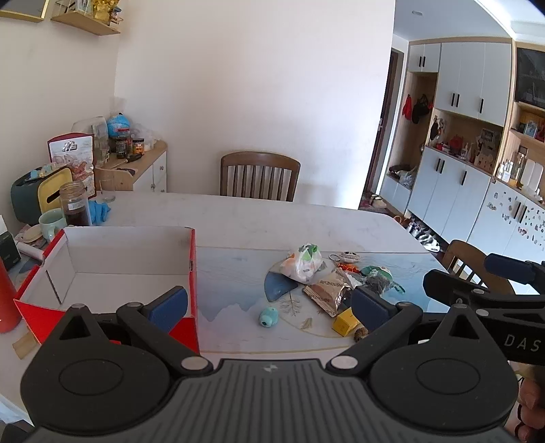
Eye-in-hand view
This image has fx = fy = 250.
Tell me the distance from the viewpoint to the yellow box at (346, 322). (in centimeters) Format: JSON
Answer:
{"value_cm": 39.8}
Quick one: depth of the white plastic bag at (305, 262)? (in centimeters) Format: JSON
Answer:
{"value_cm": 52.4}
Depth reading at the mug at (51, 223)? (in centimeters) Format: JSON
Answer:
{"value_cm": 43.6}
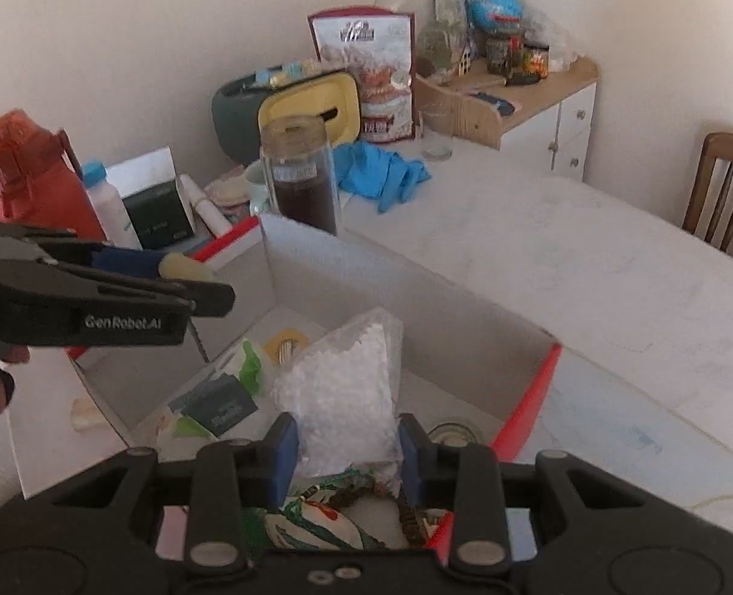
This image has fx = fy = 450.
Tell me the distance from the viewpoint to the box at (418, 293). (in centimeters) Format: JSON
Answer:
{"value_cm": 32.7}
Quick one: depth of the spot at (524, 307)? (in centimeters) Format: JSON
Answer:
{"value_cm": 43.6}
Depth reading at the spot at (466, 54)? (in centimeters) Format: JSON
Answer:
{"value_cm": 93.4}
